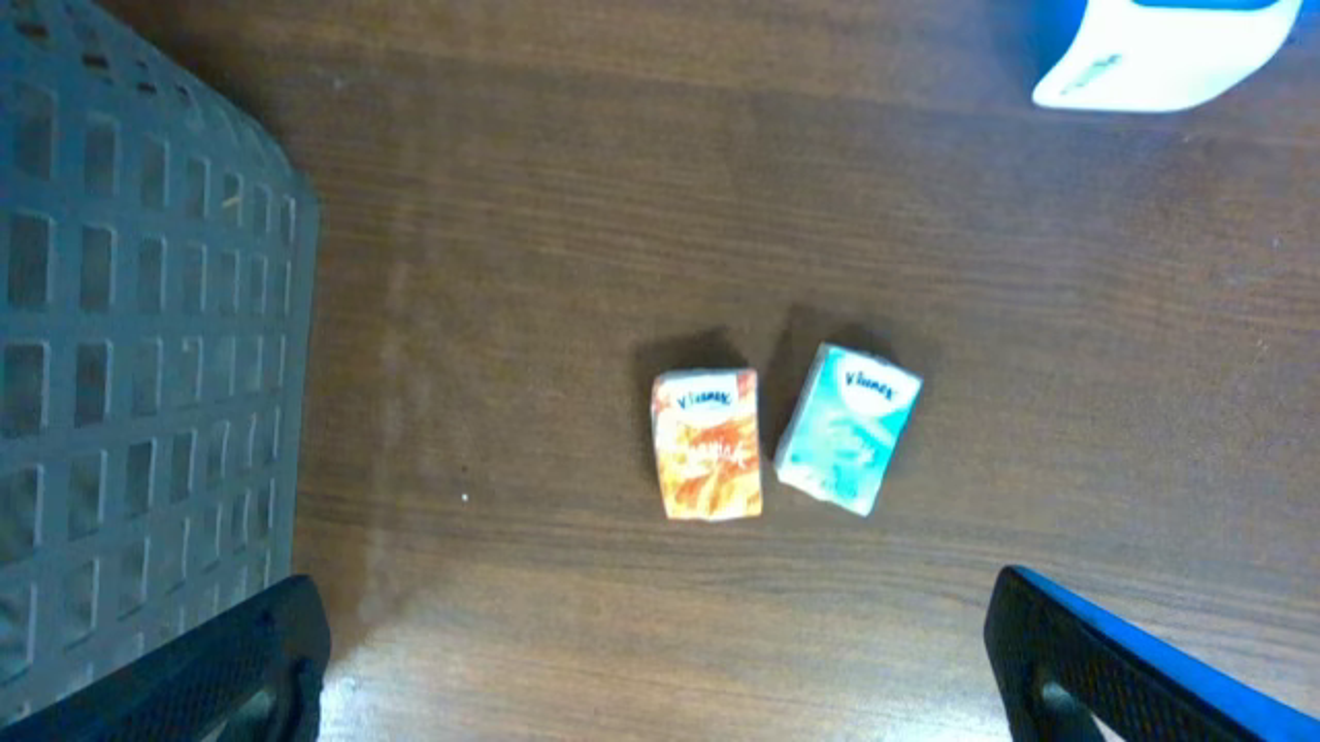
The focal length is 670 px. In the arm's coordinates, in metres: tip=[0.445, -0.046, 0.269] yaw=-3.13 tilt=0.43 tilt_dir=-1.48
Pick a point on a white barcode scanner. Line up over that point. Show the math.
White barcode scanner: pixel (1162, 52)
Spot straight below the gripper: (678, 426)
Gap right in the picture ≈ 0.220 m
Gap up in the picture ≈ 0.176 m
Picture right, in the arm's axes = (cos(yaw), sin(yaw)) = (cos(-3.13), sin(-3.13)) = (-1.000, -0.012)
Picture up, in the arm's axes = (-sin(yaw), cos(yaw)) = (0.012, -1.000)
Move = gap right × picture right + gap up × picture up = 0.220 × (-1.000, -0.012) + 0.176 × (0.012, -1.000) = (-0.218, -0.179) m
New position = tip + move = (0.445, -0.046) + (-0.218, -0.179) = (0.227, -0.225) m
Distance to move = √((-0.218)² + (-0.179)²) = 0.282 m
Lined up already (within 0.02 m)? 0.282 ≥ 0.02, so no
